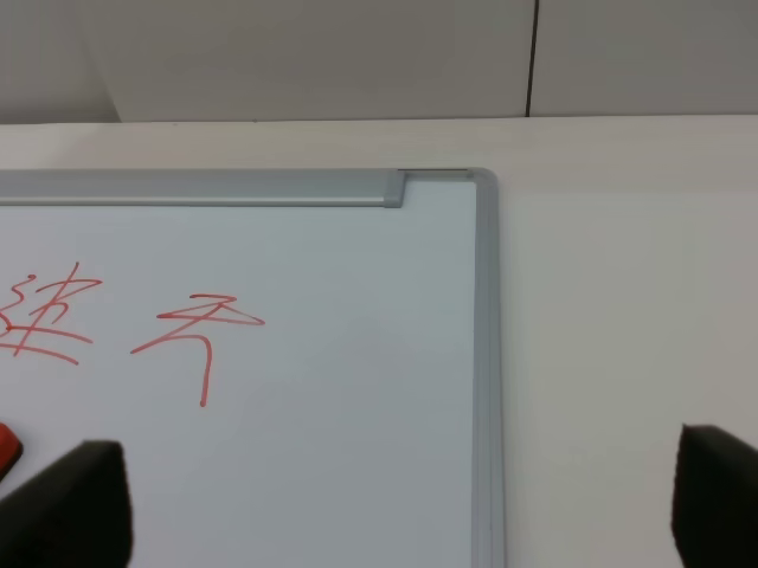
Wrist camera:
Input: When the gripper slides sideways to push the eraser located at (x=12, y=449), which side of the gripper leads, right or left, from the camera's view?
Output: left
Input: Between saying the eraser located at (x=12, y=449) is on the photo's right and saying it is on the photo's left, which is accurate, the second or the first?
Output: the second
